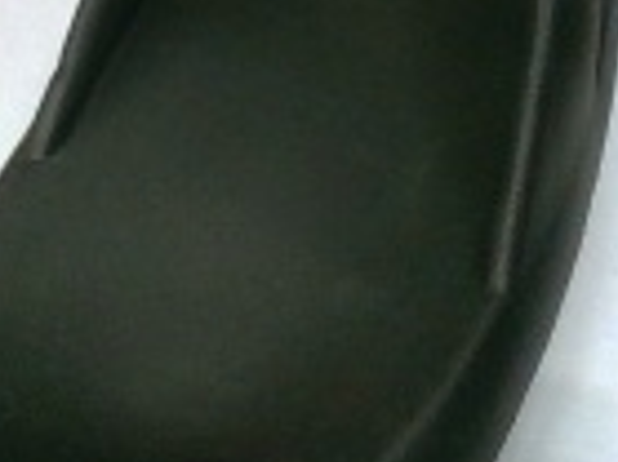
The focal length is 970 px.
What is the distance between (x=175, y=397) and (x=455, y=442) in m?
0.038

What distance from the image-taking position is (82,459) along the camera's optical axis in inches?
4.98

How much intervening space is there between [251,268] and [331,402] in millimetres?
27

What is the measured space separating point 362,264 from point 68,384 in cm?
5.0

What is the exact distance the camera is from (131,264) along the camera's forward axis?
0.151 m

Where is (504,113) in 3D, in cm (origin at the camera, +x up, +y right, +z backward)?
(2.3, 3.7, -18.8)

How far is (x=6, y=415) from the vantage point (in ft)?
0.425

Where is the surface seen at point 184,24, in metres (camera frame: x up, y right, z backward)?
(0.043, -0.026, -0.198)

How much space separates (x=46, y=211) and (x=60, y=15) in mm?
101

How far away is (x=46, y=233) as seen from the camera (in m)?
0.153

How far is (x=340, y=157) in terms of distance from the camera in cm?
17.4

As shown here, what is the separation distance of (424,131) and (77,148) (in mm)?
64

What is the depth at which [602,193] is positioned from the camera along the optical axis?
8.18 inches

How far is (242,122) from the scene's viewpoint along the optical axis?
17.8cm

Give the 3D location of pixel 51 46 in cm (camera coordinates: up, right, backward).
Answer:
(4.5, -6.3, -23.0)

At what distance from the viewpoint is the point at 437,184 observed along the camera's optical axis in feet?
0.562

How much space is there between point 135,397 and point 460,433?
4.4 centimetres

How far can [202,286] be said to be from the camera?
0.490 ft
